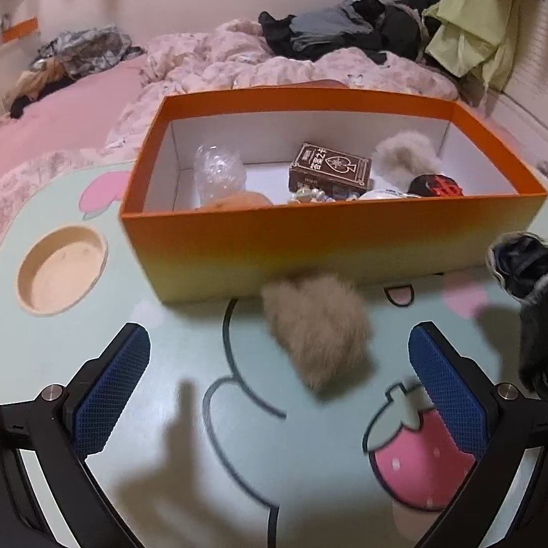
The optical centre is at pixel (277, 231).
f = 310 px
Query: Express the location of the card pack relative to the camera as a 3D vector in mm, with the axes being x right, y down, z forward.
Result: 34, -44, 205
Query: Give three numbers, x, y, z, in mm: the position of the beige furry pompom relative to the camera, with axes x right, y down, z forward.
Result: 15, 34, 110
